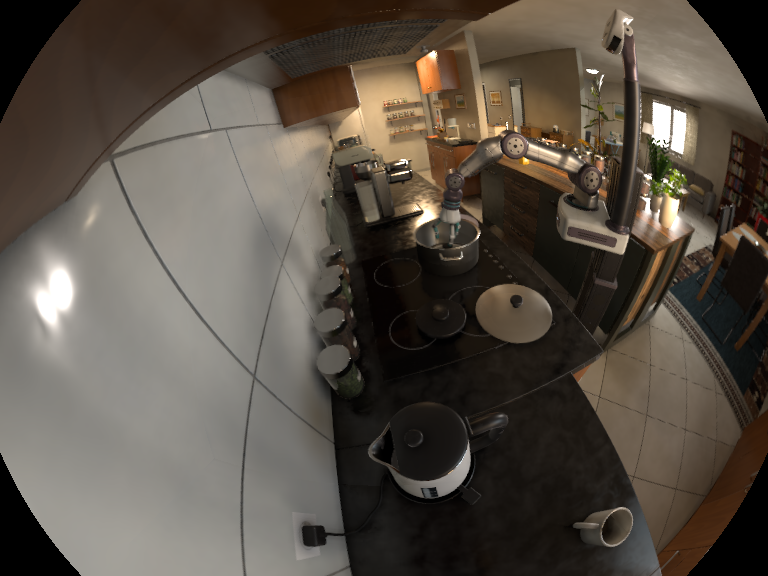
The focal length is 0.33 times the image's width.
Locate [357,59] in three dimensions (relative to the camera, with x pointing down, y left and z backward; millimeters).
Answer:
(-748, 87, -581)

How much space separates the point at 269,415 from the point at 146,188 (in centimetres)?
32.8

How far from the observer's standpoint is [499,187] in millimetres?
2171

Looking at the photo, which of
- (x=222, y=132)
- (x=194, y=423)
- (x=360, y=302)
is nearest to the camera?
(x=194, y=423)

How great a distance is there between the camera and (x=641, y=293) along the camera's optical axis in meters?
1.015

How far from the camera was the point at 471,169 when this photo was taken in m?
0.694

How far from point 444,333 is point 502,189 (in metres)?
2.075

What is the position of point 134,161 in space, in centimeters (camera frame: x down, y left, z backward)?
(-12.6, 24.8, -13.8)

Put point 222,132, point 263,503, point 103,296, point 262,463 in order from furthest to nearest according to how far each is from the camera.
point 222,132 > point 262,463 > point 263,503 > point 103,296

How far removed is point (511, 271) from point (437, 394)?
1.749 feet

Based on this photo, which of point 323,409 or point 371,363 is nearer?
point 323,409

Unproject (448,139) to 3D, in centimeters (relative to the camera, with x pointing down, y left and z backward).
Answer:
(-233.2, -101.3, -339.3)

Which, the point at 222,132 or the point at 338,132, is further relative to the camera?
the point at 338,132

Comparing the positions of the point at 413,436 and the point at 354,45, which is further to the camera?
the point at 354,45

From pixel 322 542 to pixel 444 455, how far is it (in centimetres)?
23.0

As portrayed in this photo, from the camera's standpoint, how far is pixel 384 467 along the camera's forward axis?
444 millimetres

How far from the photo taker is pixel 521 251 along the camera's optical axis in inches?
92.78

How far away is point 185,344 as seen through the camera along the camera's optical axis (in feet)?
0.632

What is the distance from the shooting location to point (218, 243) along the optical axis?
29.5 centimetres

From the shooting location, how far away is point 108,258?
0.369 feet

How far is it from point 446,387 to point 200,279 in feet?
1.810

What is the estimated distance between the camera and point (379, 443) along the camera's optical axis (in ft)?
1.034

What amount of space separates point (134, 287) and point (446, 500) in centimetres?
56.2
